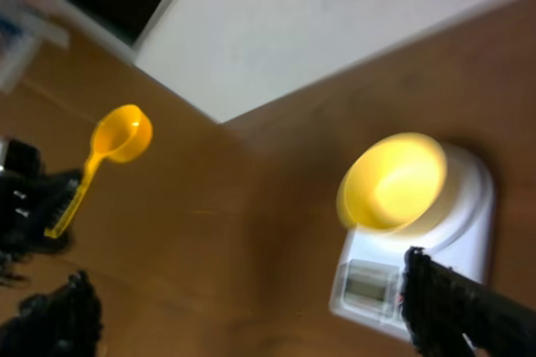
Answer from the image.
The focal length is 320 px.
Sliding the camera sideways to get the scale at (x=451, y=232) out of the shot quickest, which way should it move, left or right? left
If the scale at (x=451, y=232) were knocked straight sideways toward the farther of the photo's left and right edges, which edge would it head for, right or left? left
